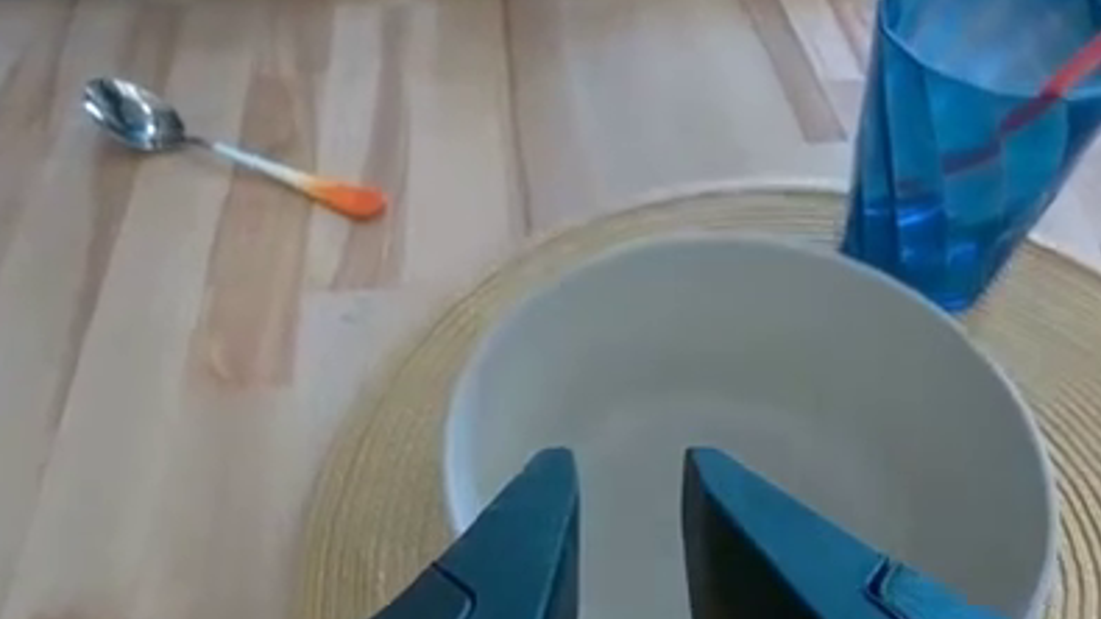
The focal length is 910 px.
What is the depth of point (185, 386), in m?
0.35
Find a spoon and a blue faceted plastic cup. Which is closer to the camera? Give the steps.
Spoon: at (124, 107), depth ≈ 43.8 cm
Blue faceted plastic cup: at (985, 26), depth ≈ 34.3 cm
Comparison: 34.3 < 43.8
Answer: blue faceted plastic cup
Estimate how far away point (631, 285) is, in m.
0.31
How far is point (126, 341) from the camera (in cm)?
36.7
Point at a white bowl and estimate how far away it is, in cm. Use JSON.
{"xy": [737, 344], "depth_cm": 32.5}
